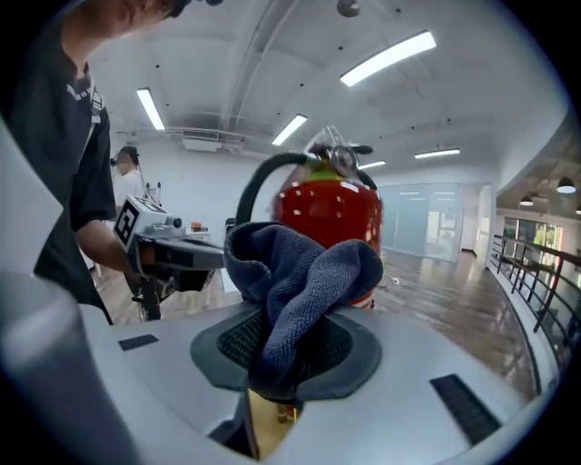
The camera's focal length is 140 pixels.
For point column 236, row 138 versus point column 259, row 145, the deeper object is point column 259, row 145.
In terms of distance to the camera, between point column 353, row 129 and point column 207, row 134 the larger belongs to point column 353, row 129.
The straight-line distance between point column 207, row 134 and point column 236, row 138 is 0.8 m.
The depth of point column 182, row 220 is 3.4 m.
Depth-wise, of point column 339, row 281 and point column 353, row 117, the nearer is point column 339, row 281.
